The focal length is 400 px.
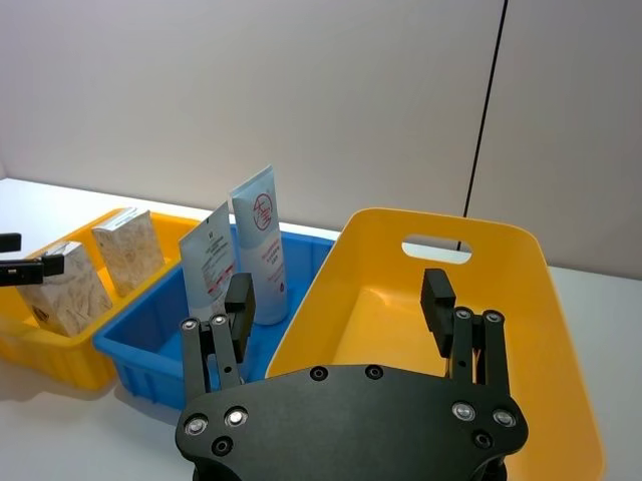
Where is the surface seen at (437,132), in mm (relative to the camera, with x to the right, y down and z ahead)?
(154, -142, 528)

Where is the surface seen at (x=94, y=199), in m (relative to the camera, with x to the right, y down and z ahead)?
(-0.439, -0.075, 0.752)

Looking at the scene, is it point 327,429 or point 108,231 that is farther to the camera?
point 108,231

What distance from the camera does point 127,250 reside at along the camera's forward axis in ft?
1.522

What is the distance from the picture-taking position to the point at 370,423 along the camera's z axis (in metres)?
0.107

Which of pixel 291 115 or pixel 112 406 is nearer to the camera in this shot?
pixel 112 406

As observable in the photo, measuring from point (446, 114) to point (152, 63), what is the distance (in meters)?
0.451

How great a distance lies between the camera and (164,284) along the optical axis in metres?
0.416

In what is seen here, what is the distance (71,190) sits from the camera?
0.790 m

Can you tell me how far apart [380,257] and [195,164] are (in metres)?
0.384

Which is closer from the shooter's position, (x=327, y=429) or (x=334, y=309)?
(x=327, y=429)

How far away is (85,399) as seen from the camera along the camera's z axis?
37.6cm

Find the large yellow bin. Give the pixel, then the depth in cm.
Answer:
(401, 336), 44.6 cm

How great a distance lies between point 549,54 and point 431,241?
0.290m

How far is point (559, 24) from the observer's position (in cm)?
42.6

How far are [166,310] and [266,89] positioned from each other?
34.1 cm

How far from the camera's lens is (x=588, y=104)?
1.498 feet

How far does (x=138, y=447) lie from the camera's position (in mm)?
335
